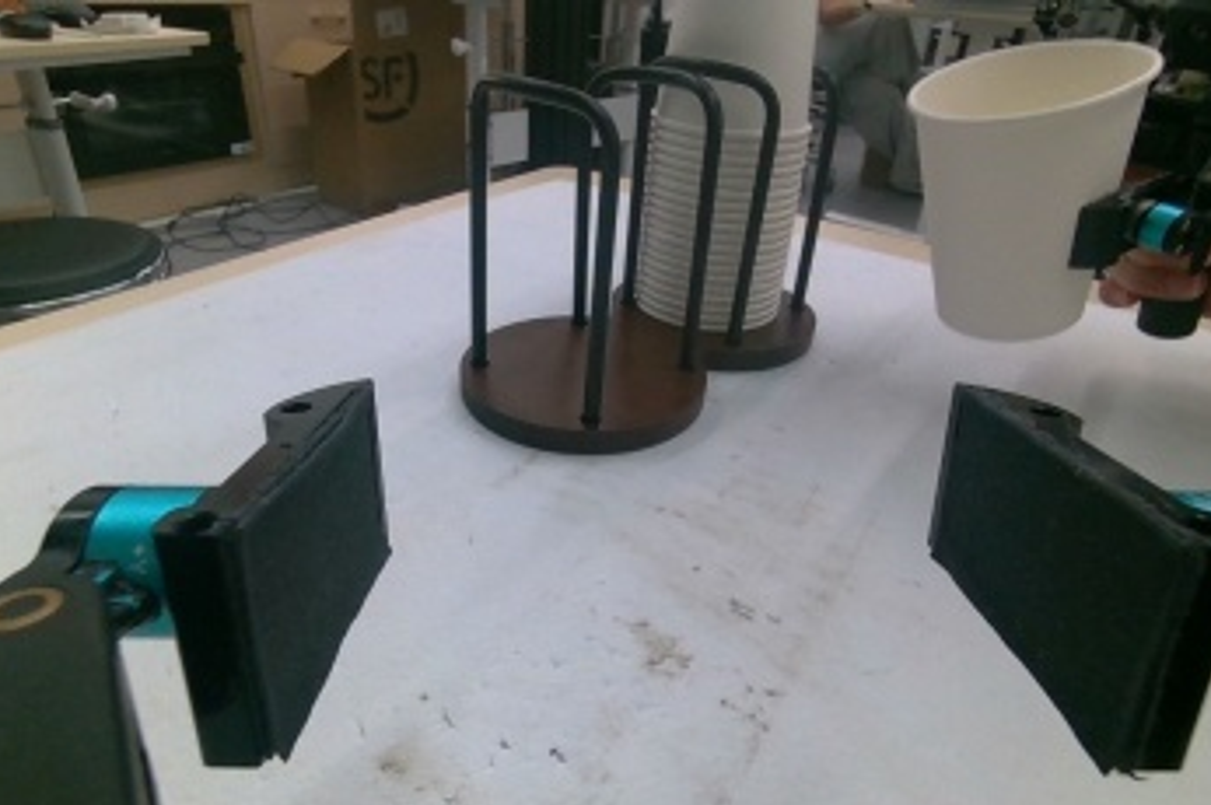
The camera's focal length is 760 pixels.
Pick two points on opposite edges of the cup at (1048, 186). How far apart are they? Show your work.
Real span ≈ 10.5 cm
Edges: (1030, 48), (1066, 325)
Span in the image = √((1066 − 1030)² + (325 − 48)²) = 279 px
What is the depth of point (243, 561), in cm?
6.9
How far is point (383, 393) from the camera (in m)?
0.322
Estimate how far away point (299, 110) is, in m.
2.536
